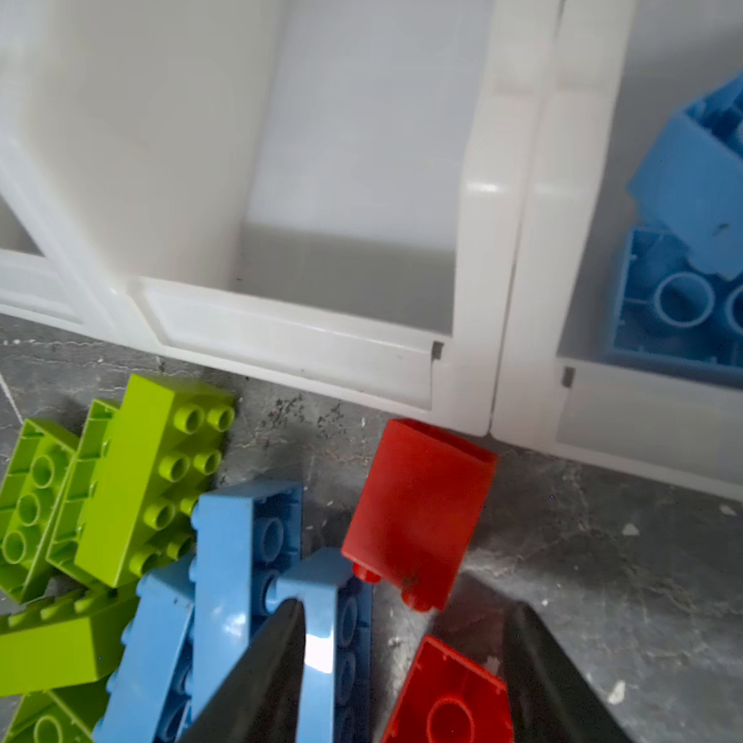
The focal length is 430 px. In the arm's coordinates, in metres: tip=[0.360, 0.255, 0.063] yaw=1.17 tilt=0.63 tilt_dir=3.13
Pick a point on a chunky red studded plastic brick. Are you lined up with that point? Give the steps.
Chunky red studded plastic brick: at (420, 523)
Where the gripper would land if it went straight down: (424, 587)
Offset right in the picture ≈ -0.001 m
Offset up in the picture ≈ 0.016 m
Picture right, in the arm's axes = (cos(yaw), sin(yaw)) = (cos(1.17), sin(1.17)) = (0.390, 0.921)
Picture up, in the arm's axes = (-sin(yaw), cos(yaw)) = (-0.921, 0.390)
Move = offset right × picture right + offset up × picture up = -0.001 × (0.390, 0.921) + 0.016 × (-0.921, 0.390) = (-0.015, 0.005) m
Target = tip + move = (0.360, 0.255) + (-0.015, 0.005) = (0.345, 0.260) m
Length of the move = √((-0.015)² + 0.005²) = 0.016 m
Lined up (within 0.02 m)? 0.016 < 0.02, so yes
